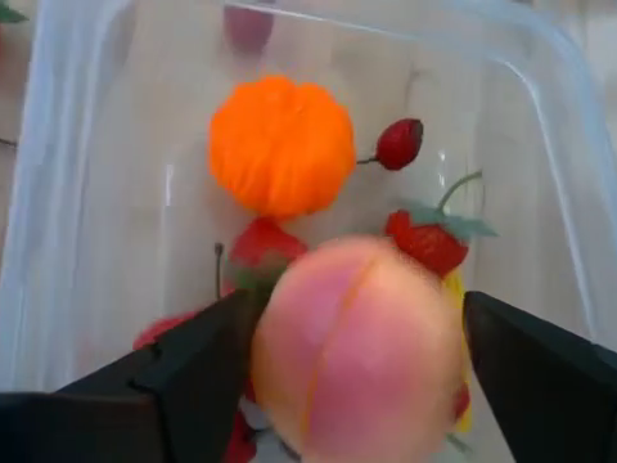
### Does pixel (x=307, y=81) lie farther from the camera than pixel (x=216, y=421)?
Yes.

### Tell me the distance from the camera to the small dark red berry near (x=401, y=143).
Maybe 0.175 metres.

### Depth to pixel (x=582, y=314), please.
It's roughly 0.212 metres from the lens.

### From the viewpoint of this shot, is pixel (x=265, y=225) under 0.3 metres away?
Yes.

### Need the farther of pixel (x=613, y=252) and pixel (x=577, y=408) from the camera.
Pixel (x=613, y=252) is the more distant one.

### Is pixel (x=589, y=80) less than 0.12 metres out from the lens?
No.

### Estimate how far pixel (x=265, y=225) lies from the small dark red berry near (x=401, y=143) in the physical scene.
0.071 metres

